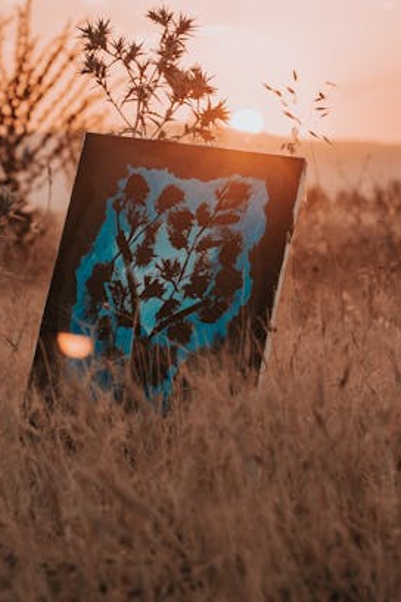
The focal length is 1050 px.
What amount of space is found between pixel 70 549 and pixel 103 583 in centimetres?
15

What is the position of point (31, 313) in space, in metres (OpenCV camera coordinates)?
(-0.99, 0.07, 6.17)

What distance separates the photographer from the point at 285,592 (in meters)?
2.84

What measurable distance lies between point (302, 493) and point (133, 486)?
508 millimetres

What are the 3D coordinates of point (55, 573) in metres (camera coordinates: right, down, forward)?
(-0.40, 0.75, 2.94)

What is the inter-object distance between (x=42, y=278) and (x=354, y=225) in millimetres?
3683

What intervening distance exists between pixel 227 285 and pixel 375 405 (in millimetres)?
871

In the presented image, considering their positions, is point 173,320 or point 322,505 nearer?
point 322,505

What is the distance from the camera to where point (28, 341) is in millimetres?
5685

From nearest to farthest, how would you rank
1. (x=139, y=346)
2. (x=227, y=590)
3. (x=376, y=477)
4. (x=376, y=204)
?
(x=227, y=590)
(x=376, y=477)
(x=139, y=346)
(x=376, y=204)

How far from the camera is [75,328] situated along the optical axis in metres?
4.41

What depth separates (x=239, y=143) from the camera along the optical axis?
625 cm

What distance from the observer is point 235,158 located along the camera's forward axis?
14.8 ft

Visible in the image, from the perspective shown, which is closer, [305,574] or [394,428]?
[305,574]

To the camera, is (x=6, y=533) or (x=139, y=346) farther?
(x=139, y=346)

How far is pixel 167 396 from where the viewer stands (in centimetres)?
418

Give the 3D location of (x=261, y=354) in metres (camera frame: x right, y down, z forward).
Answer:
(0.24, 0.21, 4.15)

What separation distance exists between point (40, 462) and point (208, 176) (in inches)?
64.4

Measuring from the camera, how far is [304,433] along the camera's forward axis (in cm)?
337

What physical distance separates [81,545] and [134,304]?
172 centimetres

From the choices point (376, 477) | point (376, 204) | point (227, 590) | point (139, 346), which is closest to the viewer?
point (227, 590)

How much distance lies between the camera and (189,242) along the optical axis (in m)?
4.48

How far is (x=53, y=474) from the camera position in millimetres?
3359
